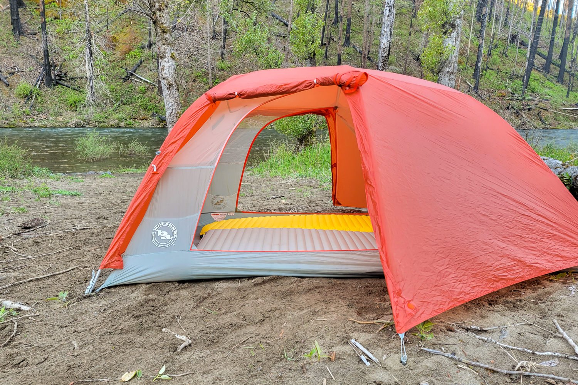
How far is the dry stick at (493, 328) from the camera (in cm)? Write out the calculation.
Opposite edges: (461, 326), (525, 324)
Physical span ≈ 38.6 cm
Span in pixels = √((525 - 461)² + (326 - 324)²) = 64 px
Focal length ≈ 360 px
Depth = focal length · physical span / span in pixels = 360 · 38.6 / 64 = 217.1 cm
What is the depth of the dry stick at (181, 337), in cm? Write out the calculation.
Opposite edges: (163, 327), (180, 351)
Physical span ≈ 17.4 cm
Span in pixels = √((180 - 163)² + (351 - 327)²) = 29 px
Depth = focal length · physical span / span in pixels = 360 · 17.4 / 29 = 216.0 cm
